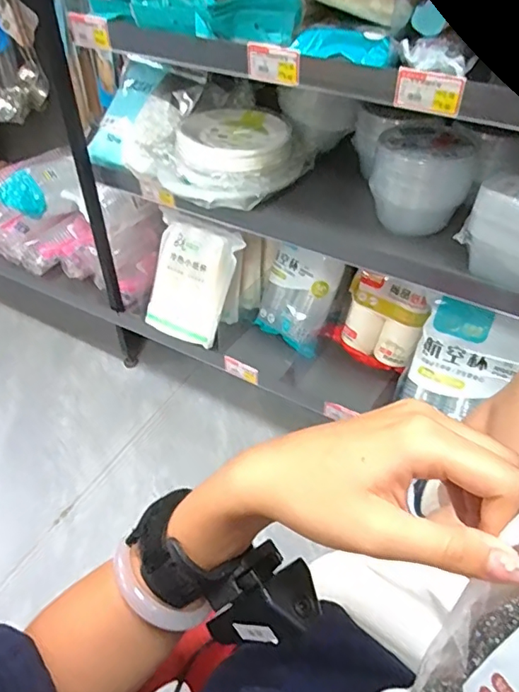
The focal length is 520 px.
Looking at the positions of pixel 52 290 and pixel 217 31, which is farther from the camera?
pixel 52 290

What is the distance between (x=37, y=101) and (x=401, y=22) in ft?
2.851

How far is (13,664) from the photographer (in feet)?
0.873

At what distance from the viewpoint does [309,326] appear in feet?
3.186

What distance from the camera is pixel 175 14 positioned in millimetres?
689

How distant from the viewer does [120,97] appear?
0.884 meters

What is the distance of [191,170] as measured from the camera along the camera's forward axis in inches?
30.32

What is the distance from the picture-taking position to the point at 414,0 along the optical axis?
1.961ft

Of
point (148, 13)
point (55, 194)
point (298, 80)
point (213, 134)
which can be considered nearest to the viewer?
point (298, 80)

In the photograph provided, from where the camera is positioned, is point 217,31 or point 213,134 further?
point 213,134

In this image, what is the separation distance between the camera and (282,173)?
2.625 feet

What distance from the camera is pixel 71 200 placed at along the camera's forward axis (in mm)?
1087

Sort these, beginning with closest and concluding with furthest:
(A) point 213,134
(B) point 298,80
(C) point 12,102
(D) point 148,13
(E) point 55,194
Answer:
(B) point 298,80
(D) point 148,13
(A) point 213,134
(E) point 55,194
(C) point 12,102

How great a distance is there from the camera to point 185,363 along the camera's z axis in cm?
117.5

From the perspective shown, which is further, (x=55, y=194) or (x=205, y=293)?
(x=55, y=194)

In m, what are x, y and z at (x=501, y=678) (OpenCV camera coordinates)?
(0.089, 0.122, 0.190)

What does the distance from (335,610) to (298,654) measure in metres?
0.041

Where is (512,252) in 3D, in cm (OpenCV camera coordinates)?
(31.2, -11.4, 63.6)

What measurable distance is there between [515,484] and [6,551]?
0.906 metres

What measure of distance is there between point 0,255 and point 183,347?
1.538 feet

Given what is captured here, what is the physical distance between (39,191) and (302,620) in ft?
3.372

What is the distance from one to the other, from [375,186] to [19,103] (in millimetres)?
909

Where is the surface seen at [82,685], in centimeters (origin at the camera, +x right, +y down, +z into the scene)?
(-10.0, 19.3, 29.3)
